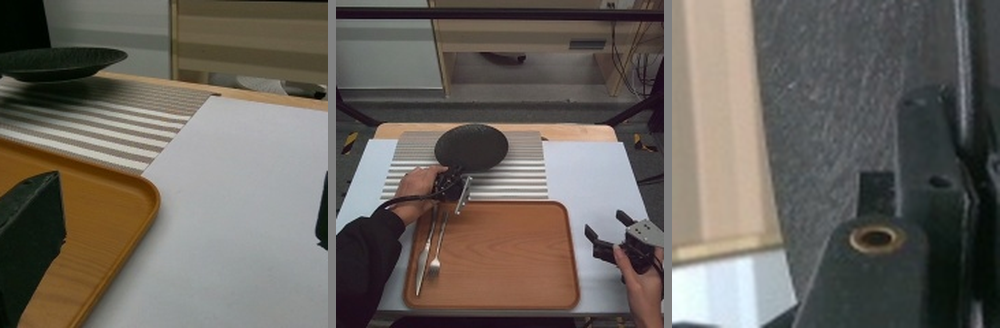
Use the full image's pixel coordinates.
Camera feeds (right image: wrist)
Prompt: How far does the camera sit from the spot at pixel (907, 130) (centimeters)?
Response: 9.6

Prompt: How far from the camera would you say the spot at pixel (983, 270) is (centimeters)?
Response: 8.6

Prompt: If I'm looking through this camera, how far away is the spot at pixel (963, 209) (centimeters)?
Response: 7.9

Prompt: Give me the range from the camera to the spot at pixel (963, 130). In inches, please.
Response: 3.6

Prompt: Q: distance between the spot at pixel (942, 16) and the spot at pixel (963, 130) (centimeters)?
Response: 3.5

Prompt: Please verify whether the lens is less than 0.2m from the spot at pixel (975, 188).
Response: yes

